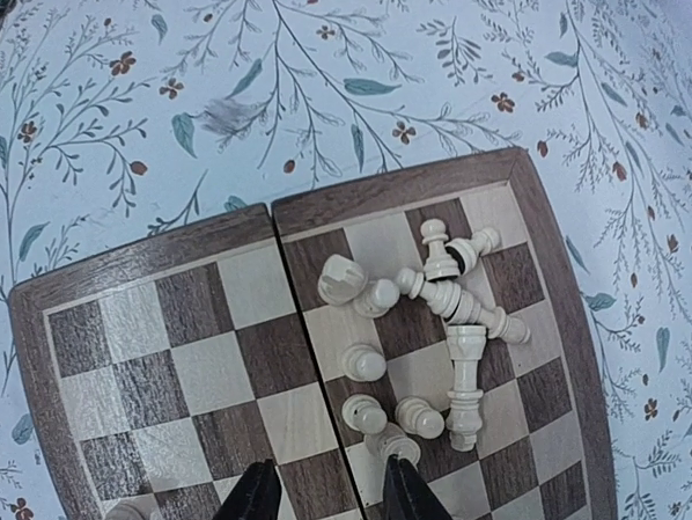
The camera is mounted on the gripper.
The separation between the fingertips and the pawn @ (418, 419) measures 5.7cm.
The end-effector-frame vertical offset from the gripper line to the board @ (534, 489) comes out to 7.9cm down.
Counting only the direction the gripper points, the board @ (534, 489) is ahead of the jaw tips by 3.6cm.
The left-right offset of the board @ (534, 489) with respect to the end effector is 10.6cm right.
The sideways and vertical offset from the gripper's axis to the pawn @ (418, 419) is 3.4cm right and 2.1cm down.
